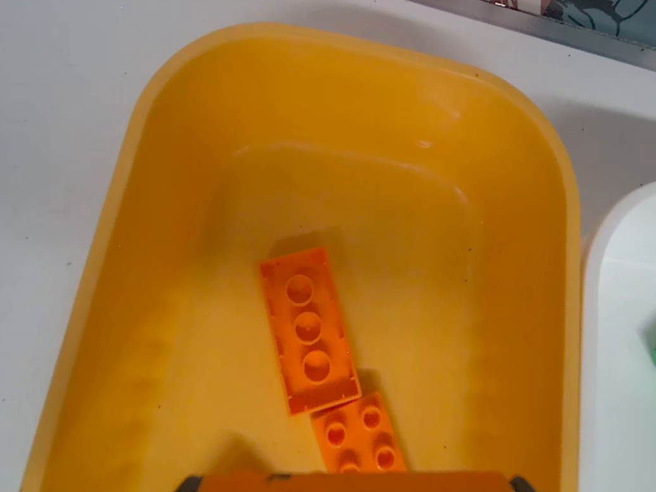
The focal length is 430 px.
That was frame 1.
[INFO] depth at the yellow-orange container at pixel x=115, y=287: 14.6 centimetres.
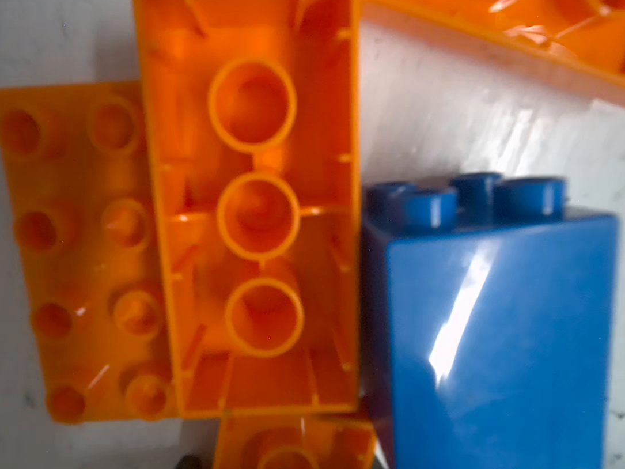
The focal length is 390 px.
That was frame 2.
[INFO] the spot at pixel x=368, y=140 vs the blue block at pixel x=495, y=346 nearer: The blue block at pixel x=495, y=346.
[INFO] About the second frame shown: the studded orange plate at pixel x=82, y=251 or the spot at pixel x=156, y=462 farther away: The spot at pixel x=156, y=462.
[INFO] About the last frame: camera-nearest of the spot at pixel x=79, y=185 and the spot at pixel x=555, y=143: The spot at pixel x=79, y=185.
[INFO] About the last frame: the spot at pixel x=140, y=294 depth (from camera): 6.5 centimetres.
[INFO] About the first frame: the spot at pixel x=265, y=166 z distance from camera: 21.4 centimetres.
